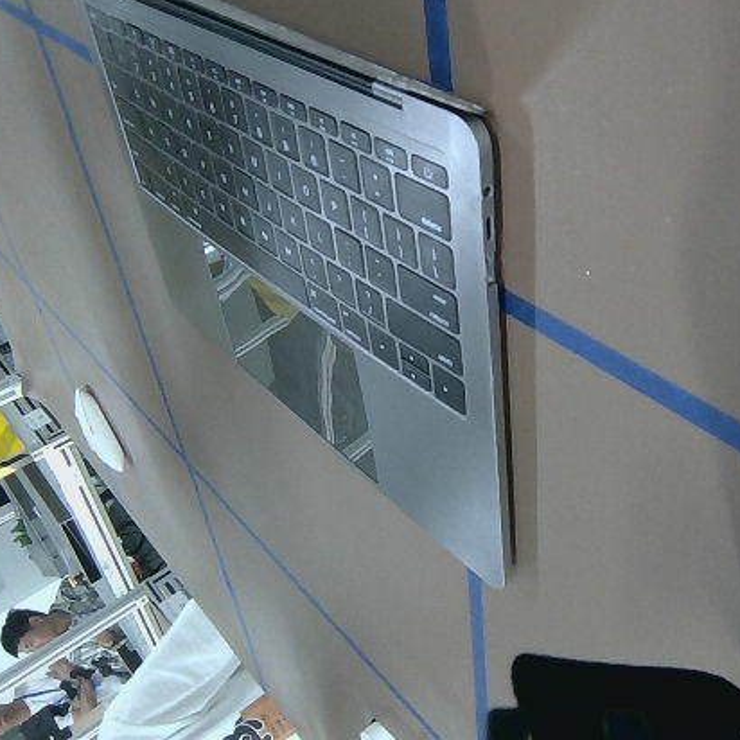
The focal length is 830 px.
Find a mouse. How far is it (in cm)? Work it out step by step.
Pixel: (105, 444)
Edges: (77, 391), (117, 471)
Apparent span = sqrt((117 - 77)^2 + (471 - 391)^2) = 89 px
True span ≈ 10.9 cm
Distance = focal length * true span / apparent span = 830 * 10.9 / 89 = 101.7 cm
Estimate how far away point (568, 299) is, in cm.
24.4
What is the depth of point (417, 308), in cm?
29.6
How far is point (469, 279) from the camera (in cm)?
26.3
